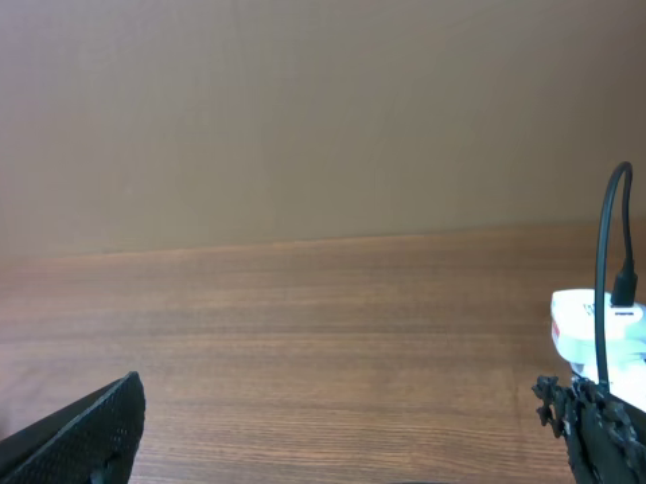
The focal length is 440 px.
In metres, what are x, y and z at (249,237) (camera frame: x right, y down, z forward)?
(-0.112, -0.007, 0.690)

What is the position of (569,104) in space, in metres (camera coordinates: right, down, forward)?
(0.303, -0.170, 0.511)

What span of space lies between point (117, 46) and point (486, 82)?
0.487 meters

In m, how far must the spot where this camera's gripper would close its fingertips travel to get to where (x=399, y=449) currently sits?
0.239

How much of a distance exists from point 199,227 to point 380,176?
298 millimetres

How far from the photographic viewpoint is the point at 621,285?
1.004ft

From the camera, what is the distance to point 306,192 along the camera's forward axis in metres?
0.638

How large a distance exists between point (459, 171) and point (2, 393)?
0.569 m

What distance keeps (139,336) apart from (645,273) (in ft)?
1.809

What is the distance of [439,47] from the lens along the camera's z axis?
51.6 cm

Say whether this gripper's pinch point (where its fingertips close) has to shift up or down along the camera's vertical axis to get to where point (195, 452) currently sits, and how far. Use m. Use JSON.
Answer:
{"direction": "down", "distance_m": 0.124}

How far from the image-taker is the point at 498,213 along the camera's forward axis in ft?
1.936

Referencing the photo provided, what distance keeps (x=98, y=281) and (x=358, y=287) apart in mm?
394

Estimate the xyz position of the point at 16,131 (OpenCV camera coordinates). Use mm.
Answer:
(-466, -170, 697)

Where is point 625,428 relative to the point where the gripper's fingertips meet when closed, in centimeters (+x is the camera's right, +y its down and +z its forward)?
(4.5, -0.3, -2.4)

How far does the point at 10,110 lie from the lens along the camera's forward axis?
2.239 feet

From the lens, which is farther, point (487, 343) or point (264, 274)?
point (264, 274)

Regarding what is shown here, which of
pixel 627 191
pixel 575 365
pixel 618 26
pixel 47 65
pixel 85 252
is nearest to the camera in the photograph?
pixel 575 365

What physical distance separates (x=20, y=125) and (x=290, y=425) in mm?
640

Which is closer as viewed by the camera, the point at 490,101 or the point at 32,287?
the point at 490,101

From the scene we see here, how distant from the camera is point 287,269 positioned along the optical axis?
0.588 metres

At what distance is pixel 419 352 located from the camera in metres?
0.389

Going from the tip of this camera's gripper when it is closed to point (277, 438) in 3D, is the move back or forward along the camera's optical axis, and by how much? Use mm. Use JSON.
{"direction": "forward", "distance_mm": 236}

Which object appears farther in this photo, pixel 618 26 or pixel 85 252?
pixel 85 252

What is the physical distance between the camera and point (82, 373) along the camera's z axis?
455mm

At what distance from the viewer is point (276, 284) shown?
0.557 m

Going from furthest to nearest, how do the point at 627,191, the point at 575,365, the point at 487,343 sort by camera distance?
the point at 627,191 → the point at 487,343 → the point at 575,365
